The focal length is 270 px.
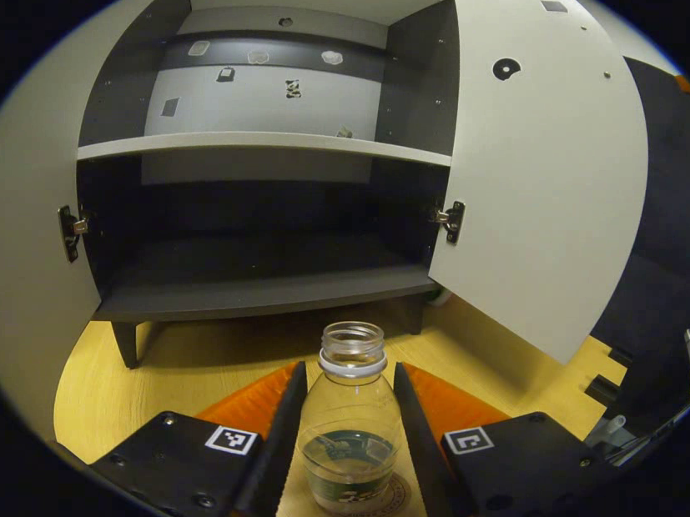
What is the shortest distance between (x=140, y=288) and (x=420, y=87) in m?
0.554

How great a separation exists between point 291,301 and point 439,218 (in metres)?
0.217

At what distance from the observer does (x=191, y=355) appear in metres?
0.308

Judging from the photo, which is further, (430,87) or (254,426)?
(430,87)

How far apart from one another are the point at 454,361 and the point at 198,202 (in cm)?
53.4

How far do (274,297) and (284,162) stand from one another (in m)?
0.313

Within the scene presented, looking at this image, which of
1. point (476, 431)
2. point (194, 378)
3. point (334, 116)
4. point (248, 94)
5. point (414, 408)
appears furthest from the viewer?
point (334, 116)

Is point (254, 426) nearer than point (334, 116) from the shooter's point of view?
Yes

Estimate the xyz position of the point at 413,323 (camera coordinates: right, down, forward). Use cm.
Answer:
(10.9, 12.0, 40.6)

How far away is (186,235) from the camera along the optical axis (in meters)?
0.430

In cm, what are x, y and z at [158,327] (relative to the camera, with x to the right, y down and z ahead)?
(-30.5, 12.8, 34.4)

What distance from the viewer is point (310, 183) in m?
0.500

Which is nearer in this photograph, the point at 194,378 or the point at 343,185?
the point at 194,378

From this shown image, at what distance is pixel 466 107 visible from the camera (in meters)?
0.267

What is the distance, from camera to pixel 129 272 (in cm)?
28.7

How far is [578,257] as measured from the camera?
0.171 m

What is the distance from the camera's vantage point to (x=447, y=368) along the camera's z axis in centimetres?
33.6

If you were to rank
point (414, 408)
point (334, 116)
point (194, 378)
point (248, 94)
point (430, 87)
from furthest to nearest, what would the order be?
point (334, 116) > point (248, 94) > point (430, 87) > point (194, 378) > point (414, 408)

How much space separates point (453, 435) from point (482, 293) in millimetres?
251

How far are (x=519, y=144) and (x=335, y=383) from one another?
0.292m

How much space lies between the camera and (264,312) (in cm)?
27.2

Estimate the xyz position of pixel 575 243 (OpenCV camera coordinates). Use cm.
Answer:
(20.7, -1.5, 17.3)

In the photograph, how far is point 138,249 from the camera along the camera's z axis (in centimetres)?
35.4
